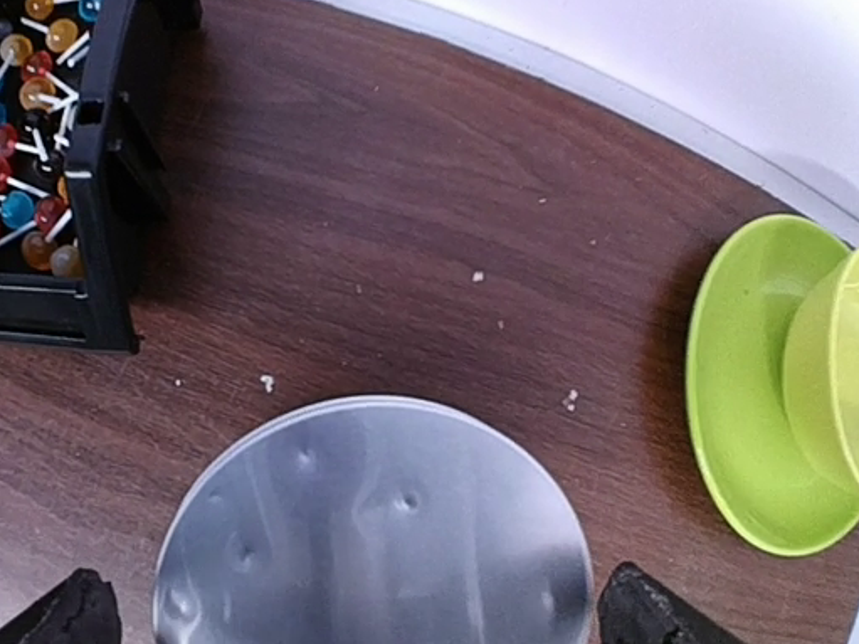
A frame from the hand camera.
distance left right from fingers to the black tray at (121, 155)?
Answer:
Left 0.062 metres
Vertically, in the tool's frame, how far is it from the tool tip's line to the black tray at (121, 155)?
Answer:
Up 0.067 metres
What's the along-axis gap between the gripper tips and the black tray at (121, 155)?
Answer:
0.080 metres
